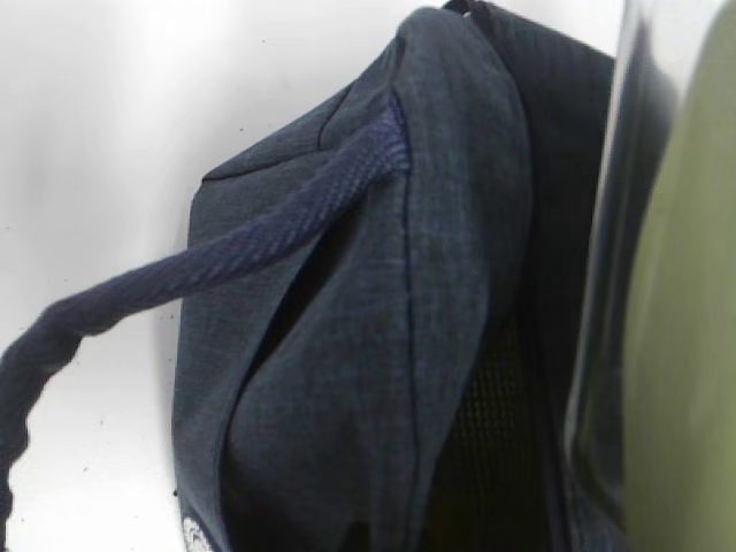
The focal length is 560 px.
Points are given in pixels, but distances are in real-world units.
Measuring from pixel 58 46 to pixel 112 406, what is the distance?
0.171 meters

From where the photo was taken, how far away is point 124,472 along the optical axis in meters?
0.267

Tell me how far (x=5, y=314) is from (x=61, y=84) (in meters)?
0.109

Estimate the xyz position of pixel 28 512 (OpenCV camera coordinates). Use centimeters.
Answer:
(-15.4, 11.3, 25.5)

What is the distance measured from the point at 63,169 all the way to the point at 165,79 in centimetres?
6.5

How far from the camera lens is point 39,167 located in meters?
0.262

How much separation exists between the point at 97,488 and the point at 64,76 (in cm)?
19.2

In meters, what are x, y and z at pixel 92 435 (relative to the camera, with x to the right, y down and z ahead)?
(-0.129, 0.081, 0.264)

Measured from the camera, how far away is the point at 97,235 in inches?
10.59

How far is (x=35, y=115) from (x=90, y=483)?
6.75 inches

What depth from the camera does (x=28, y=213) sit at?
26.1 cm

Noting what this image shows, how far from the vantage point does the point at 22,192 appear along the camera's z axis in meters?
0.260

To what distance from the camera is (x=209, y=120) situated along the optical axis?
287mm

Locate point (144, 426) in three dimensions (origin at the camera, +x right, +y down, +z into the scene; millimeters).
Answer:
(-108, 79, 271)

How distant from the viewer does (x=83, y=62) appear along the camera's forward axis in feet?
0.886

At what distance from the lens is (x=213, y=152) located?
28.7 centimetres

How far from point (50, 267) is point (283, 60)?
0.505 ft

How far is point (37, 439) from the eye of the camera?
0.257 metres
